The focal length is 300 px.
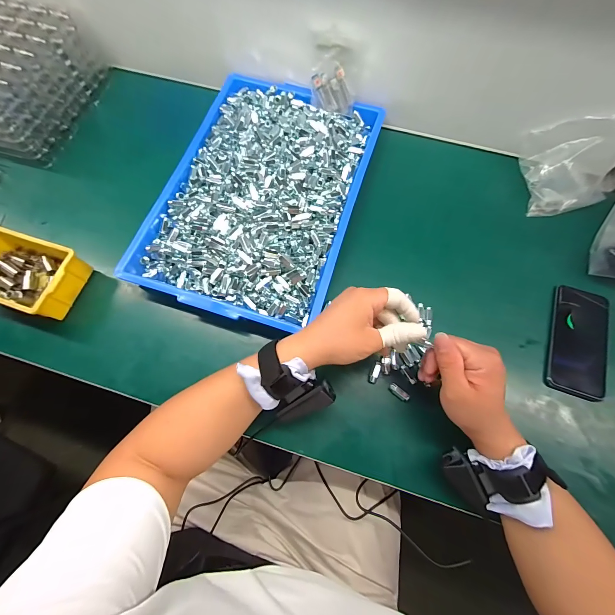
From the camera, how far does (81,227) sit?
50.4 cm

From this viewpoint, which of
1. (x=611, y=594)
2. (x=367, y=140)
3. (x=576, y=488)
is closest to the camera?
(x=611, y=594)

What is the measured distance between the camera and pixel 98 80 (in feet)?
1.919

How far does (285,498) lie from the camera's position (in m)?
0.503

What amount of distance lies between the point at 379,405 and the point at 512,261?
0.336 meters

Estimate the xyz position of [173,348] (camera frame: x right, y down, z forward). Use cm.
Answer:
(-19.1, 5.8, 42.5)

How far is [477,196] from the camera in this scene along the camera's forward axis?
52.5 cm

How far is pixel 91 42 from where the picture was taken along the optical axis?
556 millimetres

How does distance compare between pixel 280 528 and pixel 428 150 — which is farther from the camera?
pixel 428 150

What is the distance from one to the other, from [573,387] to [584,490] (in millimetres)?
125

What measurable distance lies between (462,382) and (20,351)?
0.583m

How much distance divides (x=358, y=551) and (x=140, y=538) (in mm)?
318

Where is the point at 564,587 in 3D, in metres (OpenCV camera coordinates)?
(0.259, 0.282, 0.299)

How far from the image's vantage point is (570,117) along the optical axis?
437 mm

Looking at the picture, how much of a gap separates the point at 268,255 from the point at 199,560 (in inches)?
16.19

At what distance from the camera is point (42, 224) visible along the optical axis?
1.611 ft

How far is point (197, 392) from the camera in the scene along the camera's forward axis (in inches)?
13.18

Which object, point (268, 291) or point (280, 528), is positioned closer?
point (268, 291)

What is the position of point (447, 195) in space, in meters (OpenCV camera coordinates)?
(0.258, -0.208, 0.549)

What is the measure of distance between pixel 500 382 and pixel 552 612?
0.786 feet

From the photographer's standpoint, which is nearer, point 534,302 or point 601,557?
point 601,557

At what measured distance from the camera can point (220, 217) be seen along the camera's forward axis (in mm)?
414

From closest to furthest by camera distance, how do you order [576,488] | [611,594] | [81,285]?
[611,594] < [576,488] < [81,285]
